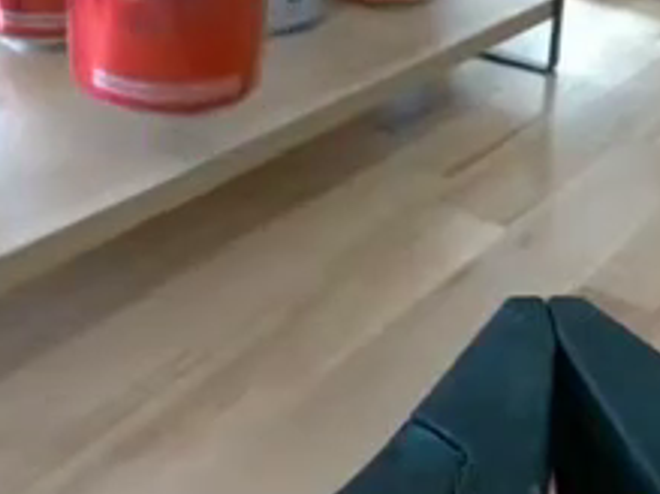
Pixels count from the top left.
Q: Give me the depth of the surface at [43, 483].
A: 28.3 centimeters
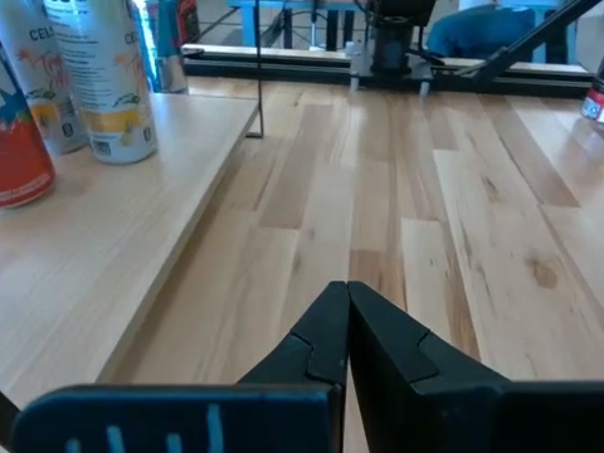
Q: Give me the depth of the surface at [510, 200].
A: 39.6 centimeters
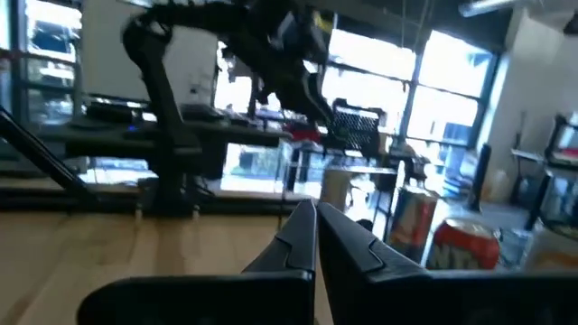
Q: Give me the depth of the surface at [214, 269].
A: 44.8 centimeters
